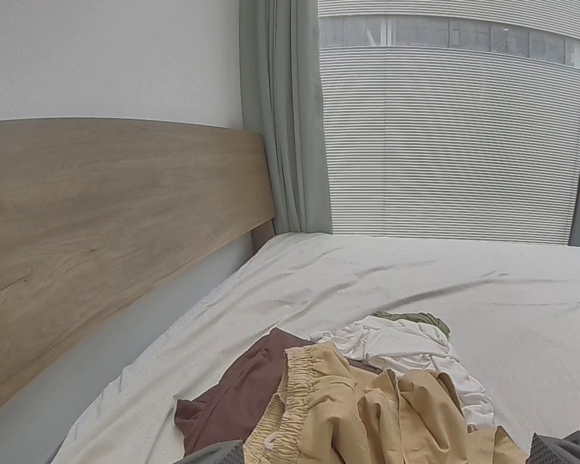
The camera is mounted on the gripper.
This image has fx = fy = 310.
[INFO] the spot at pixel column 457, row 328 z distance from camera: 58.4 cm
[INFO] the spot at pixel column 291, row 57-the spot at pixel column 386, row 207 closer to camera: The spot at pixel column 291, row 57
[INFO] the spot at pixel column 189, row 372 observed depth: 53.5 cm
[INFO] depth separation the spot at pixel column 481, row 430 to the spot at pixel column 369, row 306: 42.9 cm
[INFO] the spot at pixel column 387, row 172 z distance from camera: 145.5 cm
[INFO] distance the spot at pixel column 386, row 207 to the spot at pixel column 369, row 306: 86.1 cm
